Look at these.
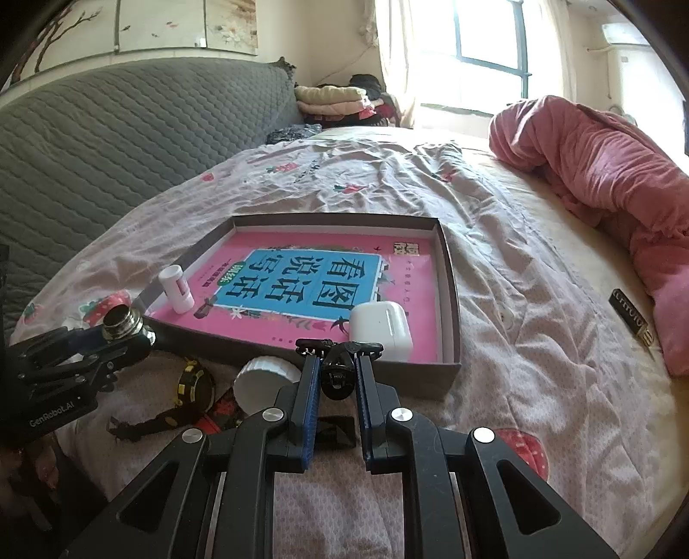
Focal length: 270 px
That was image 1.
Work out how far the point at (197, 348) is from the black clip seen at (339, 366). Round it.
14 cm.

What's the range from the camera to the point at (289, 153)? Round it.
80 cm.

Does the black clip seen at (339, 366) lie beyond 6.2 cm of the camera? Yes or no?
Yes.

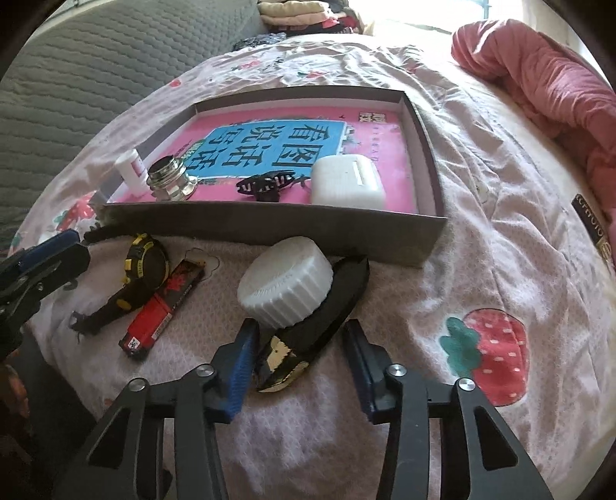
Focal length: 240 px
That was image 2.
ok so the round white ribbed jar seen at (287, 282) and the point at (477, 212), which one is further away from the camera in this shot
The point at (477, 212).

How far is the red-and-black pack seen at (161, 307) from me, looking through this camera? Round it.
13 cm.

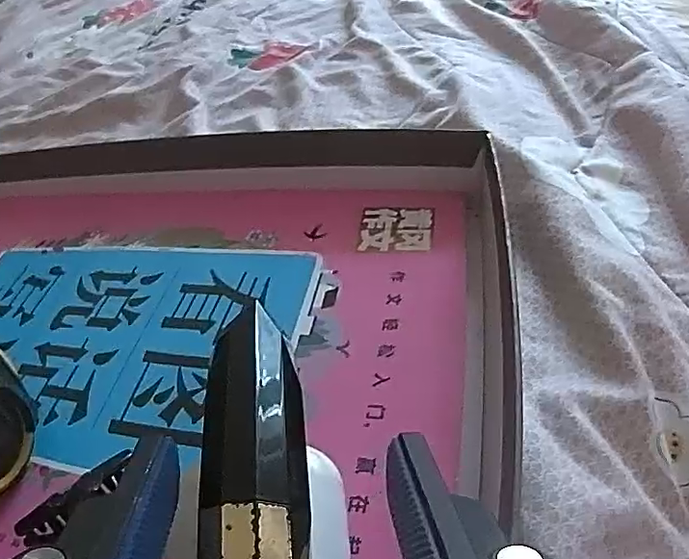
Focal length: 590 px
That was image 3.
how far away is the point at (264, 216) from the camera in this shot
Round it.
27 cm.

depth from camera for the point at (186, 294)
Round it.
23 cm.

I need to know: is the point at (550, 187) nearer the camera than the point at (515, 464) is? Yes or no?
No.

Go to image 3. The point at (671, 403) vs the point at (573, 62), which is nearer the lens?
The point at (671, 403).

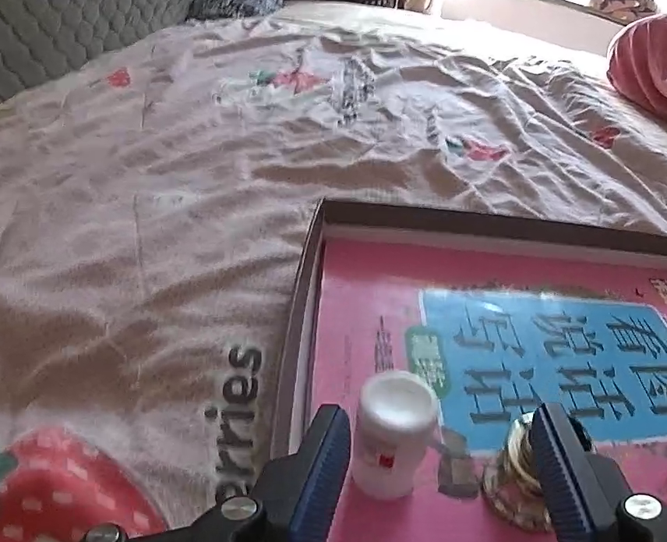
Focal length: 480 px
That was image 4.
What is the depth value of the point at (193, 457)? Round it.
18 cm.

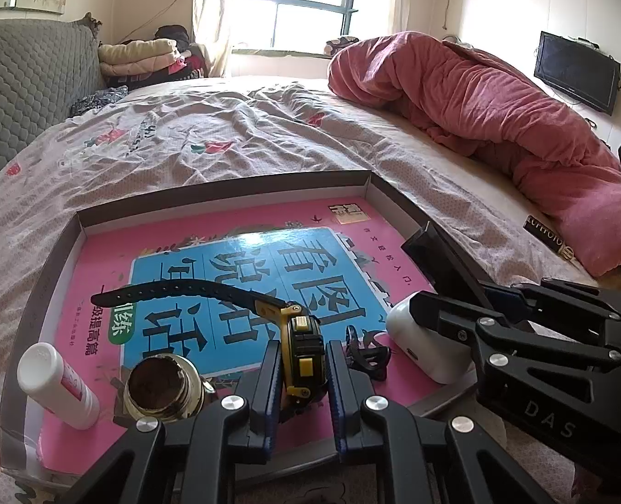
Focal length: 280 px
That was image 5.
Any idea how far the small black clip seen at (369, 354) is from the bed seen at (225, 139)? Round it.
41 cm.

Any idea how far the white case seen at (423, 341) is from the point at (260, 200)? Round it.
19 cm.

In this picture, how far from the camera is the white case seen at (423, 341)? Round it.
14 cm.

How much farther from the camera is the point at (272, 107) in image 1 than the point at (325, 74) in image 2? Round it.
88 cm.

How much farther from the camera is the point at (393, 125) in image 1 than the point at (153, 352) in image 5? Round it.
189 cm.

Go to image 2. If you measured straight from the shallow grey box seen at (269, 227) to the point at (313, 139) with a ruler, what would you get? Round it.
13 cm.

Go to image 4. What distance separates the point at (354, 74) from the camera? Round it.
64 cm.

